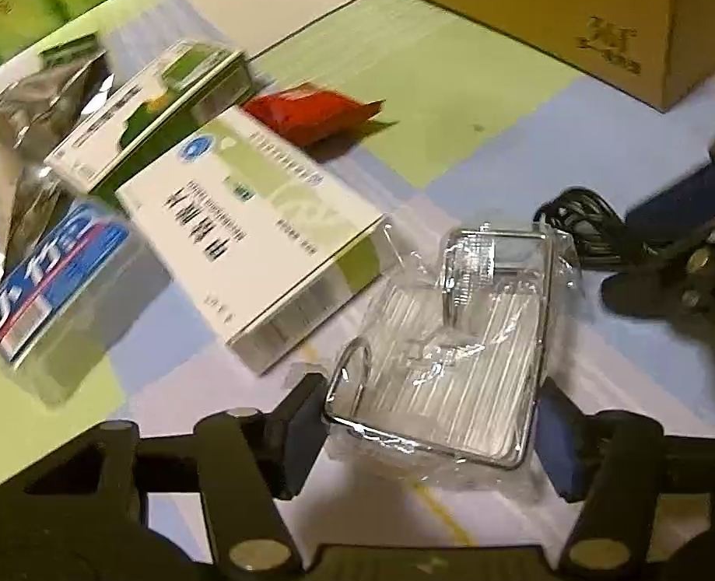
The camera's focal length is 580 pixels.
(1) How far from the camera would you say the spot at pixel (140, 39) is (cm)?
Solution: Roughly 39.7 cm.
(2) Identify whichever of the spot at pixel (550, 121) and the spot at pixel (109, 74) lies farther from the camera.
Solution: Farther: the spot at pixel (109, 74)
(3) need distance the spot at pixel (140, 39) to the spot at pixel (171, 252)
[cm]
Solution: I get 27.3 cm.
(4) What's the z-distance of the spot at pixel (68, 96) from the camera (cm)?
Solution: Approximately 30.1 cm.
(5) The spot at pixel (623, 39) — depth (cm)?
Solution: Roughly 21.2 cm.
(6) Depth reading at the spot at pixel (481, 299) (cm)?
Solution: Somewhere near 15.4 cm.
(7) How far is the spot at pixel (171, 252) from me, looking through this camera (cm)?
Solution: 21.3 cm.
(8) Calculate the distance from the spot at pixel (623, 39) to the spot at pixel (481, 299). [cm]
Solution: That's roughly 14.7 cm.
